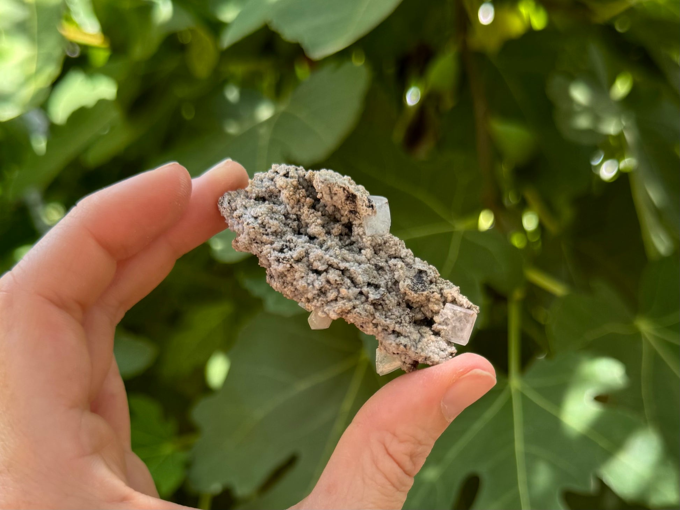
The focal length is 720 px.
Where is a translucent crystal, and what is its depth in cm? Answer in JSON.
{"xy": [456, 323], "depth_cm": 16.0}
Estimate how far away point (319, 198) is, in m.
0.168
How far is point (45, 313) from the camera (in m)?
0.167
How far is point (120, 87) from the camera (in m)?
0.230
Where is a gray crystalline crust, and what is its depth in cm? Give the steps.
Pixel: (342, 260)
Edges: (245, 189), (455, 348)
Apparent span = √((455 - 245)² + (348 - 189)²) = 263 px
Real span ≈ 6.0 cm
Distance = focal length · real span / apparent span = 720 · 6.0 / 263 = 16.4 cm
